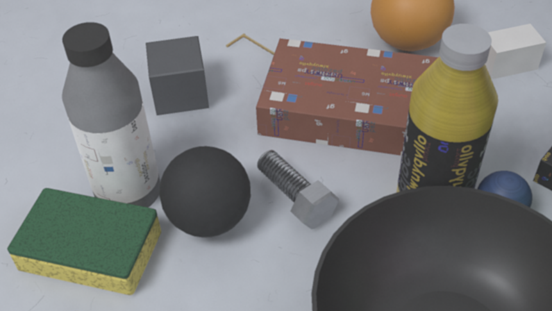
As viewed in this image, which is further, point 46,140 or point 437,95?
point 46,140

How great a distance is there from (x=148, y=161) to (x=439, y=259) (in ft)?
0.729

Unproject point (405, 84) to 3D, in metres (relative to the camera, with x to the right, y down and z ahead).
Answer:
(0.107, -0.059, 0.604)

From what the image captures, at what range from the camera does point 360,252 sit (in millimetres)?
496

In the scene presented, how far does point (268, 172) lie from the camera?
562 mm

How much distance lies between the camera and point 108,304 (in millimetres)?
509

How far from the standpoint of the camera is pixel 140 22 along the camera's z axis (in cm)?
72.5

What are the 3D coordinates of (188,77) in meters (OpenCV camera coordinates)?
(-0.073, -0.065, 0.609)

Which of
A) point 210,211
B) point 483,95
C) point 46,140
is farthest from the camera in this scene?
point 46,140

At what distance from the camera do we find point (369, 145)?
595mm

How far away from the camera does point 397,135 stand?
1.901 feet

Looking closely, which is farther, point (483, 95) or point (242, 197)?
point (242, 197)

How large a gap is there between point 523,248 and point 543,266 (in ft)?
0.057

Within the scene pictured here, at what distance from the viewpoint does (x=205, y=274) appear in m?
0.524

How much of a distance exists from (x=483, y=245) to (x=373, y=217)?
8.2 centimetres

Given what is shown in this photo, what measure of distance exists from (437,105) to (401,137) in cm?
11.4

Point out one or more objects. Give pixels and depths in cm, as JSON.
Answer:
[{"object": "bolt", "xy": [299, 190], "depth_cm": 54.4}, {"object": "sponge", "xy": [86, 240], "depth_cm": 51.3}, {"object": "hex key", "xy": [252, 41], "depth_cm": 69.8}, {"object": "bottle", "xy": [108, 118], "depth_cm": 48.6}]

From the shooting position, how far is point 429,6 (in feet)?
2.080
